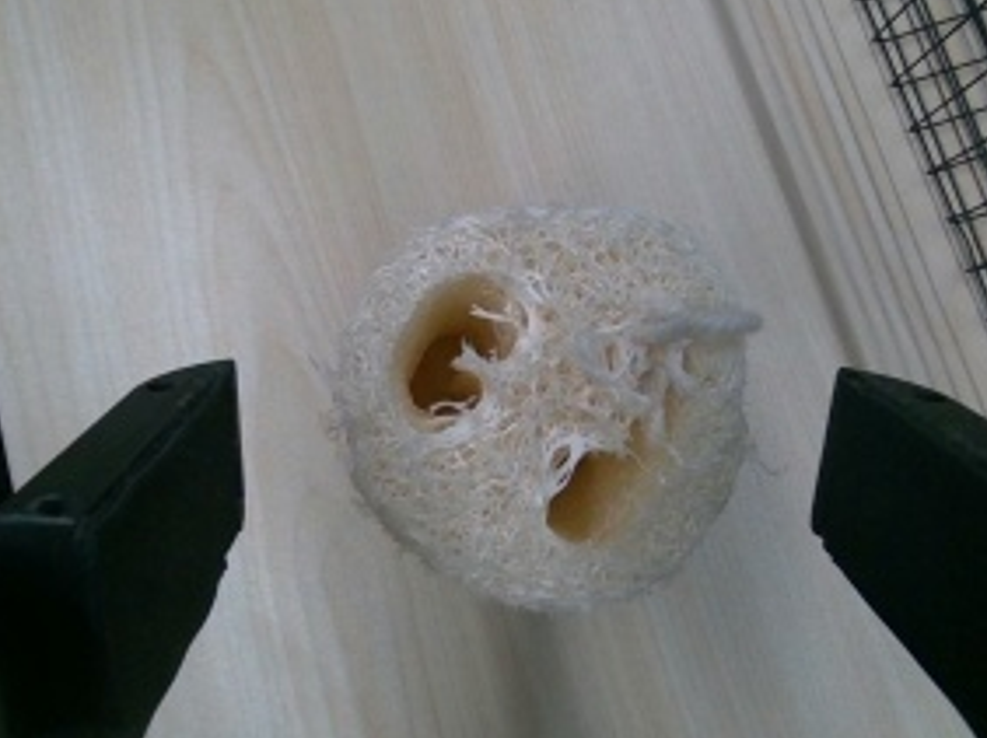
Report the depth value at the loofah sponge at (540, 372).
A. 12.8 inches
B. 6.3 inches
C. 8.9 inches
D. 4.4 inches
D.
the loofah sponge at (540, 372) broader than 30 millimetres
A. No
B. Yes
B.
